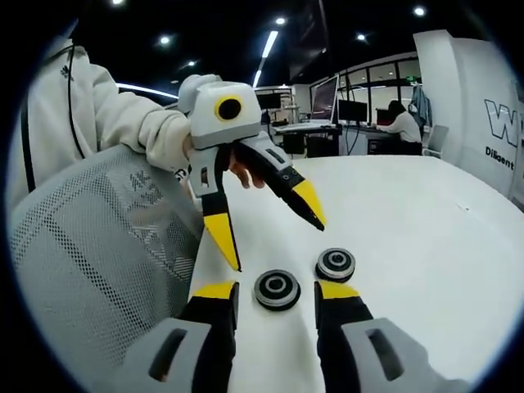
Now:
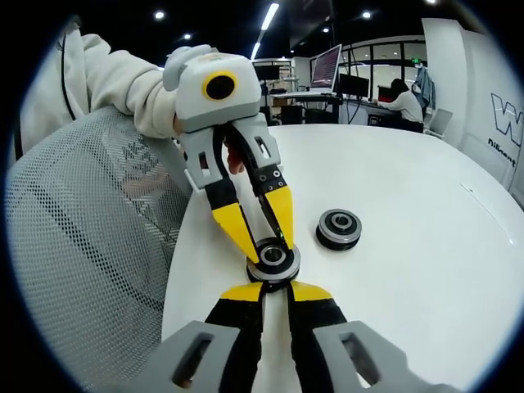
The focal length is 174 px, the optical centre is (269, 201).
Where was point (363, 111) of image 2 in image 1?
[362, 137]
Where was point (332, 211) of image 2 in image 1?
[329, 250]
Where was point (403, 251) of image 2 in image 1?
[394, 280]
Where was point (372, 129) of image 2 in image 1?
[371, 158]
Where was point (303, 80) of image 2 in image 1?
[303, 108]
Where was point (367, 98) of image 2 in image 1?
[366, 123]
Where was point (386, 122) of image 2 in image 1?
[384, 147]
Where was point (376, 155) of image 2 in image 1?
[373, 187]
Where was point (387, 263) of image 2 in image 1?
[378, 292]
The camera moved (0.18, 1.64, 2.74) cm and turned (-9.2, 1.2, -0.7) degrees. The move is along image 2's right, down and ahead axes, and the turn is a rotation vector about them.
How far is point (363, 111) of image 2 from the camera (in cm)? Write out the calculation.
Match in image 1: (362, 137)
Lens distortion: too large to triangulate
Estimated depth ≈ 162.3 cm
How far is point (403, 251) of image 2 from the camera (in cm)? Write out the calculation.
Match in image 1: (394, 280)
Lens distortion: too large to triangulate
Estimated depth ≈ 13.2 cm
